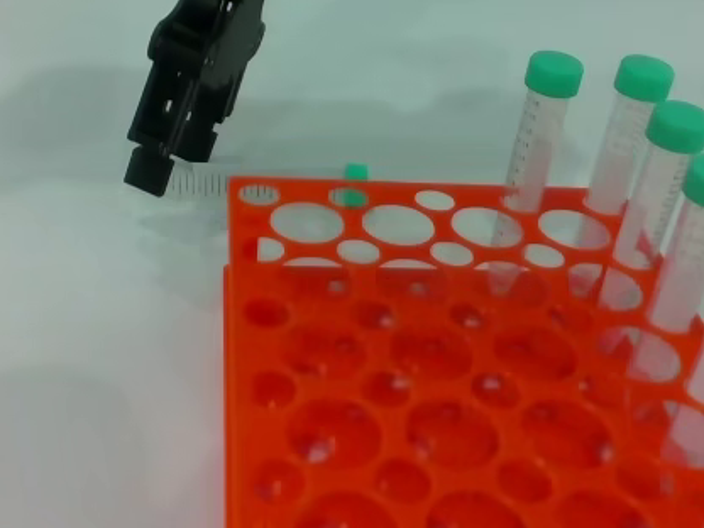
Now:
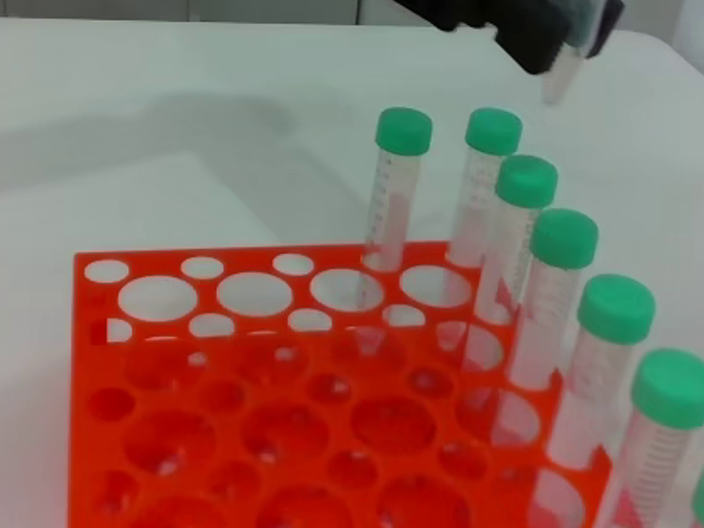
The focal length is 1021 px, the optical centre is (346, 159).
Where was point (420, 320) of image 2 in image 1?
[558, 261]
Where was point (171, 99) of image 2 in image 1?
[305, 46]
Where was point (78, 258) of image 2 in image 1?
[232, 181]
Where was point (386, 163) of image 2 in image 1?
[534, 105]
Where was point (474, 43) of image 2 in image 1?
[604, 6]
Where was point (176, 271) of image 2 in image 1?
[324, 199]
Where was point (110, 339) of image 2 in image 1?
[261, 257]
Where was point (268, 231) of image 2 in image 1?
[399, 174]
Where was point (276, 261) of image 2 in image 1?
[418, 196]
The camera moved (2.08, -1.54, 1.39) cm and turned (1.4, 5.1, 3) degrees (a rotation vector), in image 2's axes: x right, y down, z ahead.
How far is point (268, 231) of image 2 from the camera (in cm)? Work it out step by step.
Same point in image 1: (399, 174)
Lens distortion: small
With the camera's turn undone = (399, 174) rotated by (-1.4, -5.1, -3) degrees = (309, 199)
Disparity in x = 309 − 268 = 41 px
Pixels from centre = 309 − 346 = -37 px
Depth = (focal length × move right − pixels from centre × move ahead) / disparity = (1021 × 2.08 − (-37) × 1.39) / 41 = (2123.68 − (-51.43)) / 41 = 2175.11 / 41 = 53.1 cm
